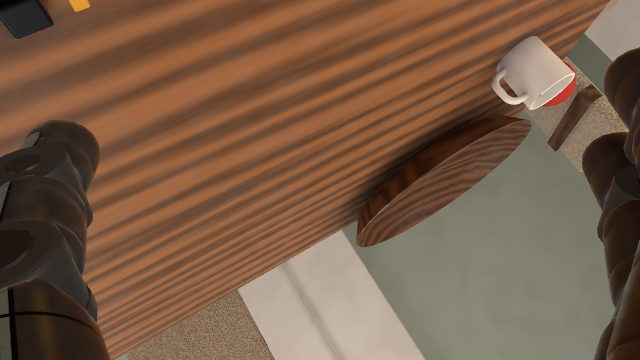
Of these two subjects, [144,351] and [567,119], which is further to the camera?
[144,351]

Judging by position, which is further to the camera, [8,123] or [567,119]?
[567,119]

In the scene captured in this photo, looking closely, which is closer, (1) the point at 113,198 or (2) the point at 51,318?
(2) the point at 51,318

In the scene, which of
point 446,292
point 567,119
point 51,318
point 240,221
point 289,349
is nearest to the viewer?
point 51,318

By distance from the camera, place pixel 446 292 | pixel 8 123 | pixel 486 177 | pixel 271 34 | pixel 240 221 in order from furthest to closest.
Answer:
pixel 486 177 → pixel 446 292 → pixel 240 221 → pixel 271 34 → pixel 8 123

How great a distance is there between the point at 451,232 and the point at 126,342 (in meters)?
2.768

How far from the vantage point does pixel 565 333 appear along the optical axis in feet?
10.206

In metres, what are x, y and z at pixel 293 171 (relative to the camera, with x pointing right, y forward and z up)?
(-0.037, 0.668, 0.012)

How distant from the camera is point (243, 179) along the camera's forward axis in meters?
0.601

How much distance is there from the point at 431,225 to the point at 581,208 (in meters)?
1.134

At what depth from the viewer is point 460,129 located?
86.1 centimetres

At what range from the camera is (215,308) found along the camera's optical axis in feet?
5.678

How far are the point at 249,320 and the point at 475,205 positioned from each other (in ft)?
7.358

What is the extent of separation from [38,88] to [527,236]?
11.519ft

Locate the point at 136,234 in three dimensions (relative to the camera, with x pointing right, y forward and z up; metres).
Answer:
(-0.219, 0.566, -0.065)

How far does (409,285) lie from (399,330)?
0.342 meters

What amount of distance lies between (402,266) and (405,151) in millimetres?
2486

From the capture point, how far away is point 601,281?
326.4cm

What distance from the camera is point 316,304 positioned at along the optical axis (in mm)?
3006

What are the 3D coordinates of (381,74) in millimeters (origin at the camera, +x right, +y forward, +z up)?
(73, 568, 126)

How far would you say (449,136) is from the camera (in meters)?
0.854

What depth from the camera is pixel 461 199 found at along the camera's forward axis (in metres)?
3.468

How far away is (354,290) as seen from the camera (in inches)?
120.17
